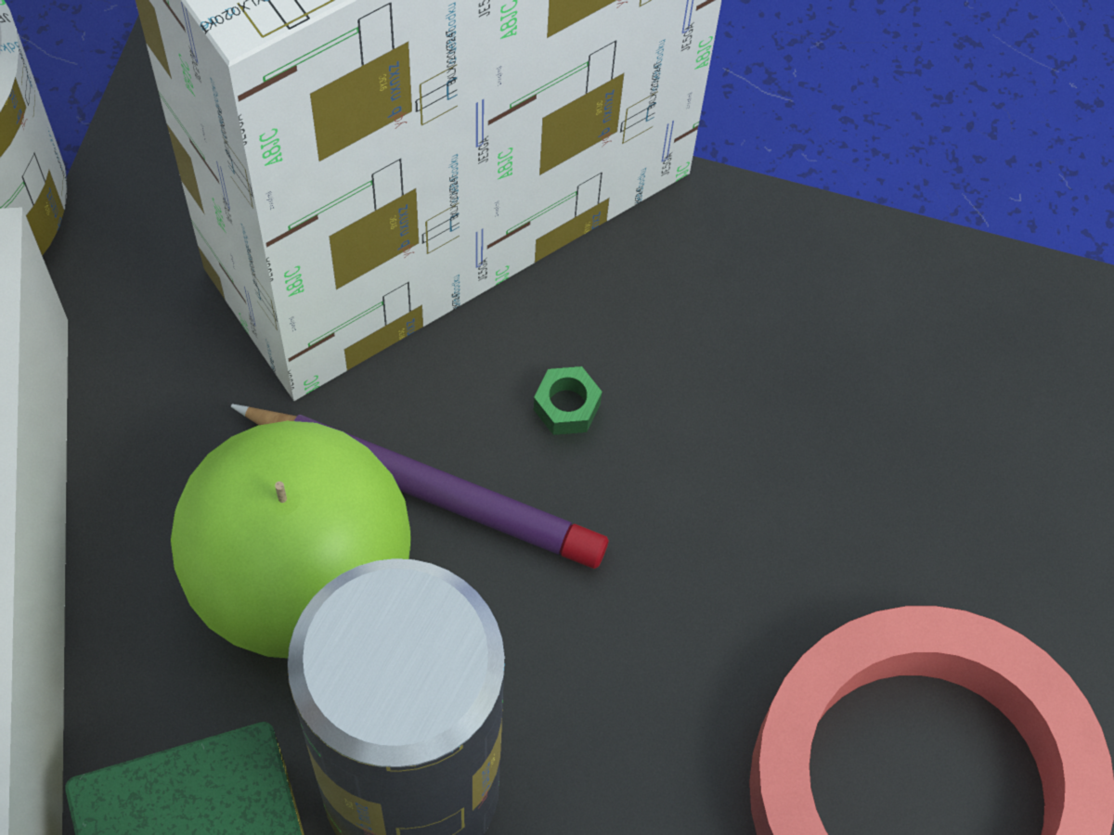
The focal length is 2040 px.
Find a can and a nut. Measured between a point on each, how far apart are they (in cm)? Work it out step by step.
Can: pixel (401, 700), depth ≈ 49.1 cm
Nut: pixel (572, 383), depth ≈ 66.9 cm
Difference in the image plane ≈ 9.0 cm
Depth difference = 66.9 - 49.1 = 17.8 cm
Total distance = sqrt(difference in the image plane^2 + depth difference^2) = sqrt(9.0^2 + 17.8^2) = 19.9 cm
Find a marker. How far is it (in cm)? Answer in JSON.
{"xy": [472, 500], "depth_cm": 64.5}
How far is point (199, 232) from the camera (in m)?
0.657
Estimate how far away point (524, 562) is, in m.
0.649
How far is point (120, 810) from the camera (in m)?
0.571
